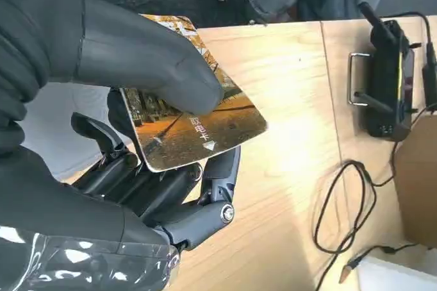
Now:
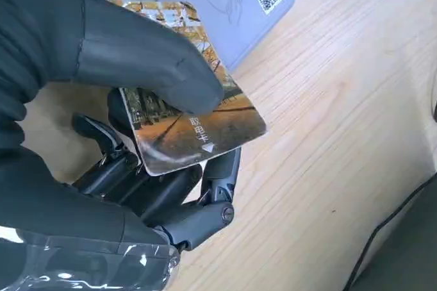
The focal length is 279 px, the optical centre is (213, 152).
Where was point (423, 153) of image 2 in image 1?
[304, 275]
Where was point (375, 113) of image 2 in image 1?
[250, 225]
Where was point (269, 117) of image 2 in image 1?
hidden
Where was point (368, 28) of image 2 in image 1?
[246, 154]
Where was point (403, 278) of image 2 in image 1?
out of view
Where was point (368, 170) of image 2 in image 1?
[239, 279]
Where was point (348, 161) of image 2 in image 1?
[216, 265]
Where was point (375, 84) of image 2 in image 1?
[250, 200]
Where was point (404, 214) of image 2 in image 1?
out of view
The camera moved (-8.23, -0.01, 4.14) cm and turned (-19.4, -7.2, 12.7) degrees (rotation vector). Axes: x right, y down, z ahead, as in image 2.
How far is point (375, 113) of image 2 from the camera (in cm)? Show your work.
Match in image 1: (250, 225)
Lens distortion: small
Corrected for the turn = (250, 225) rotated by (19.4, 7.2, -12.7) degrees = (290, 116)
Parallax in x = 290 − 375 = -85 px
Pixels from centre = 290 − 213 = 77 px
Depth = (focal length × move right − pixels from centre × move ahead) / parallax = (279 × (-8.23) − 77 × 4.14) / (-85) = (-2296.17 − 318.78) / (-85) = -2614.95 / (-85) = 30.8 cm
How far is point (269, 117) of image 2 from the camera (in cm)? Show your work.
Match in image 1: hidden, so can't triangulate
Depth ≈ 22.2 cm
